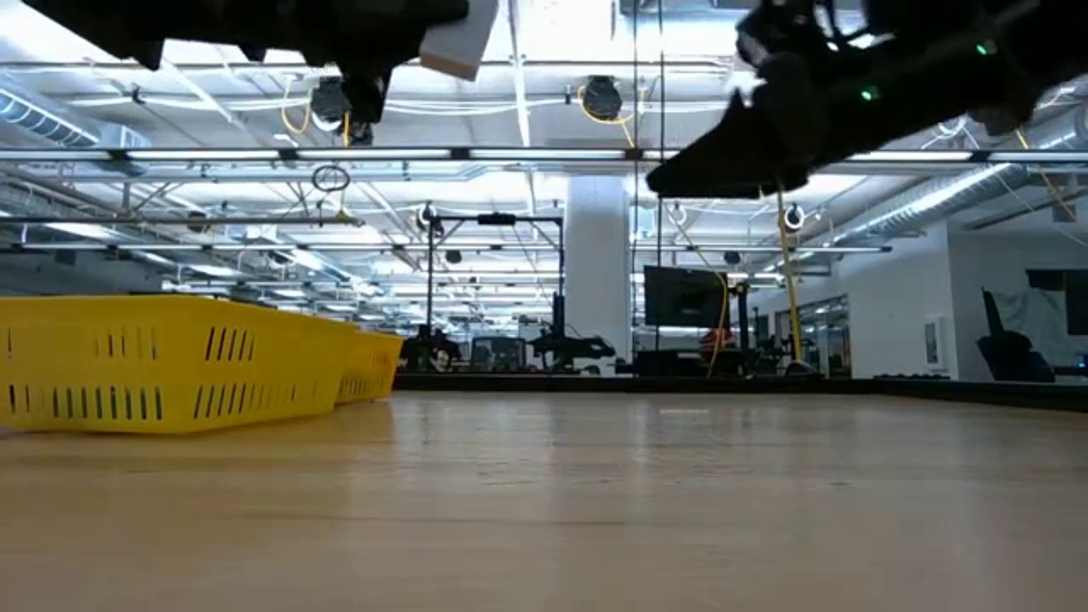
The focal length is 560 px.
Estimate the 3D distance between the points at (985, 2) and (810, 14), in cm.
10.7
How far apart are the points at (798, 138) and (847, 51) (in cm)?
9.9
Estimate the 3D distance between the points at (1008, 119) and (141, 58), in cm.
51.7
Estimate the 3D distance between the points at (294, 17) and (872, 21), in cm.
35.2
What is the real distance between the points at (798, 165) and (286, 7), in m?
0.33
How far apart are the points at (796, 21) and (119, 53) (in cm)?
44.3
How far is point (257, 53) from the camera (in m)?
0.36
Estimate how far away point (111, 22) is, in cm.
33.2
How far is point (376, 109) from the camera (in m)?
0.40
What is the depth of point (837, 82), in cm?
32.5
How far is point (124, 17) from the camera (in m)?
0.33
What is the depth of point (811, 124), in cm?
27.4
